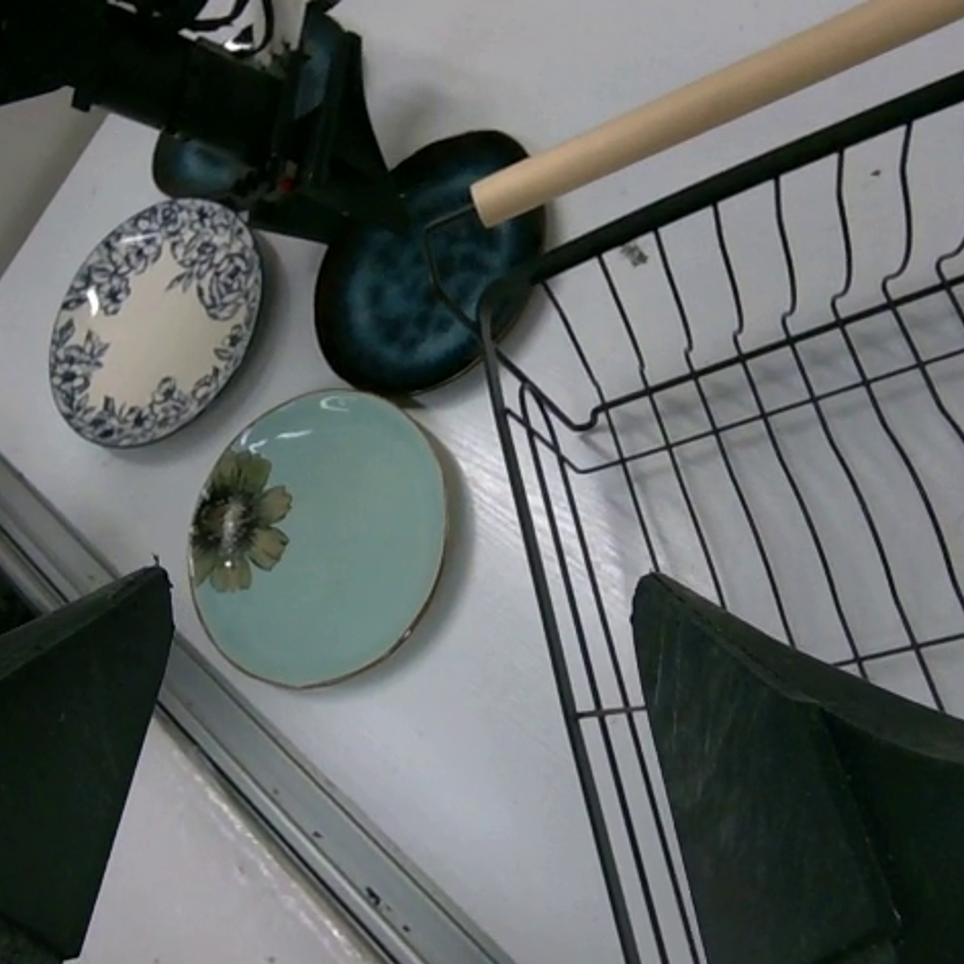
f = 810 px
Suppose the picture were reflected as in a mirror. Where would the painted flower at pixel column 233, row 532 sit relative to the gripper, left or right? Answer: Right
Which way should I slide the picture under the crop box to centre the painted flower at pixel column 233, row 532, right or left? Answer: Right
